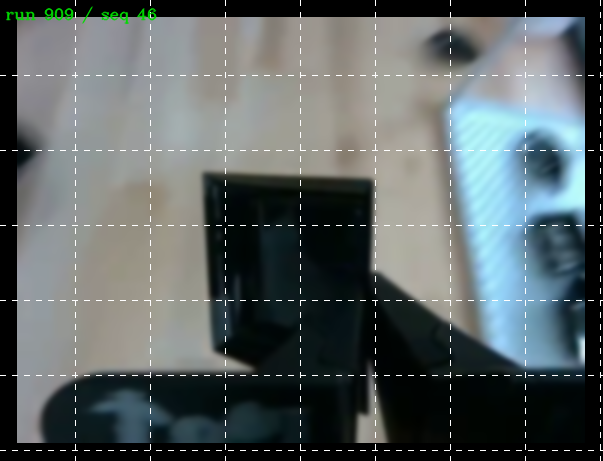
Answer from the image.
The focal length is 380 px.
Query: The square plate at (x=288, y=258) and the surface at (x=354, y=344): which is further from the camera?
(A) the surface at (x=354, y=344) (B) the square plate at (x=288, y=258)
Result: B
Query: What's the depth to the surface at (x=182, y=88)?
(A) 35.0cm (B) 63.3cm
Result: A
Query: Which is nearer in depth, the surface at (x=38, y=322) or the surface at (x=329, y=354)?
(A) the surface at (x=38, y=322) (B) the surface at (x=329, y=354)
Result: B
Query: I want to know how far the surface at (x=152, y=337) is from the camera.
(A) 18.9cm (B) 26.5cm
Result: B
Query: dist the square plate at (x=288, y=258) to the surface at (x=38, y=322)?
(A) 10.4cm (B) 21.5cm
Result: B
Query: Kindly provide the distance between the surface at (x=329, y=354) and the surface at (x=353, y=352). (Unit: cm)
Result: 0.4cm.
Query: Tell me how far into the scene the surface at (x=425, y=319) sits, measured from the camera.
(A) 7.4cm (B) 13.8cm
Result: A
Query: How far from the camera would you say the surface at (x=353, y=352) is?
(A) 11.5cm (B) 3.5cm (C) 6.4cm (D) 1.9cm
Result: C
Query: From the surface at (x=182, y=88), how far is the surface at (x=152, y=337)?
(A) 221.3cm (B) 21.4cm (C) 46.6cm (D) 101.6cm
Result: B
